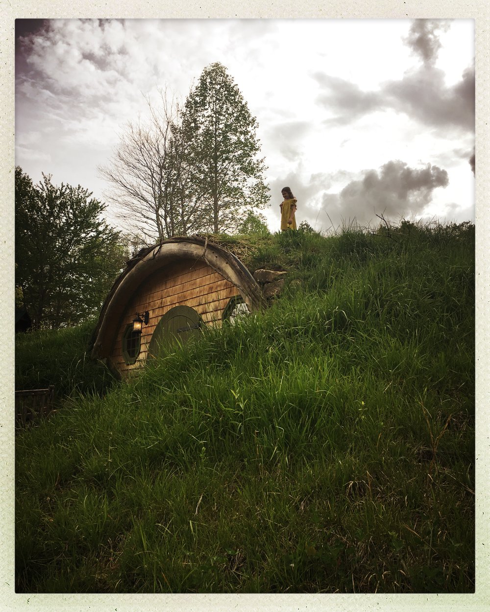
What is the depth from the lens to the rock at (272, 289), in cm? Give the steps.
Opposite edges: (263, 292), (284, 285)
Physical size across the line of sight ≈ 25.6 cm
Apparent size = √((284 - 263)² + (292 - 285)²) = 22 px
Focal length ≈ 410 px
Distance from the camera = focal length · physical size / apparent size = 410 · 25.6 / 22 = 477.1 cm
